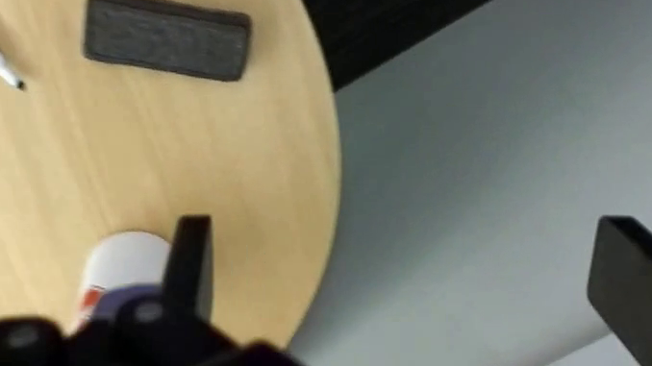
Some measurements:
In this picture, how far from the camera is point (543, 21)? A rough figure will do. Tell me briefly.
It's 123 cm away.
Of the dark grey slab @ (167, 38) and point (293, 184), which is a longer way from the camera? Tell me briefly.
Point (293, 184) is the more distant one.
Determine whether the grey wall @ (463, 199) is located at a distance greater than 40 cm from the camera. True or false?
True.
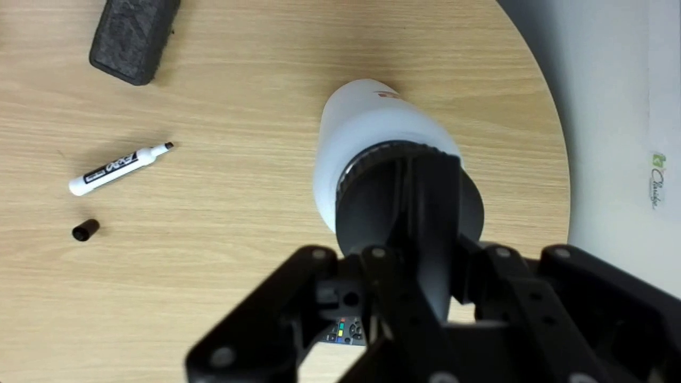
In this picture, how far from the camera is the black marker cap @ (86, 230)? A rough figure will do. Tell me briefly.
It's 42 cm away.
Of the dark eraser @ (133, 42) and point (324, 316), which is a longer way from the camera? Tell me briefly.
The dark eraser @ (133, 42) is the more distant one.
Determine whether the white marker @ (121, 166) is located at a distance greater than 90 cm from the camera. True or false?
False.
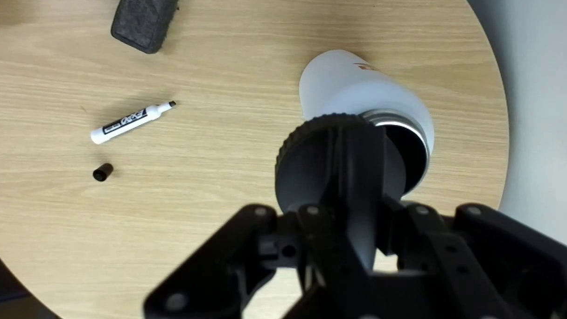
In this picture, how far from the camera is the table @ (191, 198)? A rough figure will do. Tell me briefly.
It's 49 cm away.
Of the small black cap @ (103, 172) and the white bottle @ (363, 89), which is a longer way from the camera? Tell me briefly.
The small black cap is the more distant one.
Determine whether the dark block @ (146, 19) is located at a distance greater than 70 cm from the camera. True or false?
False.
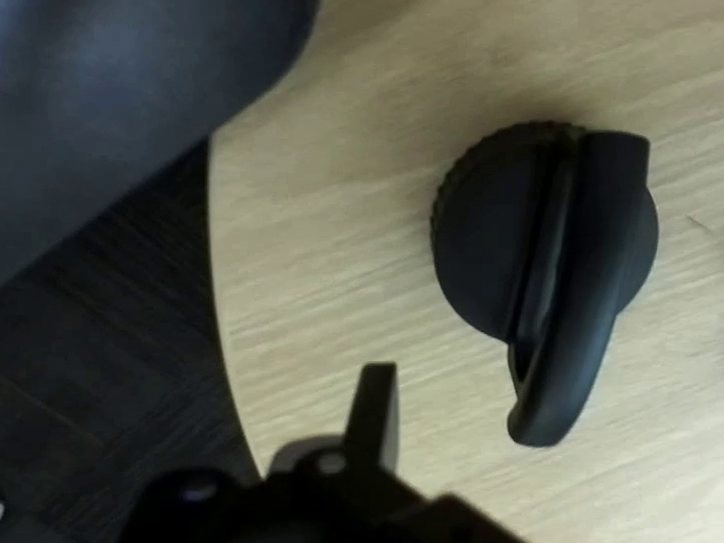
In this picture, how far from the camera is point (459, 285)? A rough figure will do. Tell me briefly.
It's 22 cm away.
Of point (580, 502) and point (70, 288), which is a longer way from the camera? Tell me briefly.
Point (70, 288) is the more distant one.
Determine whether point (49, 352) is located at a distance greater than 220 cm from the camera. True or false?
False.
